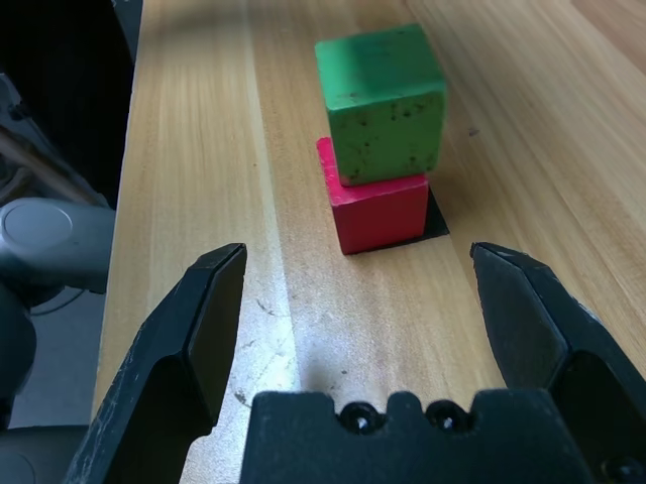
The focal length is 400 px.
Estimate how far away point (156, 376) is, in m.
0.074
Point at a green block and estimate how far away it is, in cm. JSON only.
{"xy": [382, 80], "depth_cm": 13.0}
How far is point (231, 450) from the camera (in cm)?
14.8
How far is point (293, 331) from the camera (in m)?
0.170
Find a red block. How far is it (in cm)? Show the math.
Location: (378, 214)
Edge pixels: (329, 198), (423, 175)
Size in pixels = sqrt((423 - 329)**2 + (198 - 175)**2) = 97 px
Real size ~ 3.8 cm
Depth = focal length * real size / size in pixels = 400 * 3.8 / 97 = 15.7 cm
